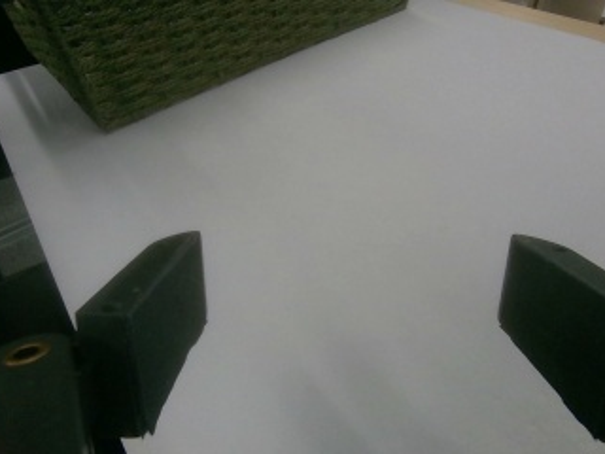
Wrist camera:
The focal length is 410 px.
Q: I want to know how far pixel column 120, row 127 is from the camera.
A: about 0.36 m
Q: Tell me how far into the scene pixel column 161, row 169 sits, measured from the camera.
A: about 0.31 m
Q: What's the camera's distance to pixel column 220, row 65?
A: about 0.38 m
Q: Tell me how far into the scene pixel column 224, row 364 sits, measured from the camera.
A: about 0.20 m
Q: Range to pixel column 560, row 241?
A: about 0.23 m
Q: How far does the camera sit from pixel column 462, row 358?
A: about 0.19 m
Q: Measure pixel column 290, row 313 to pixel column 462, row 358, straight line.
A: about 0.09 m
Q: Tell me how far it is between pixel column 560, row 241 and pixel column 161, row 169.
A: about 0.27 m
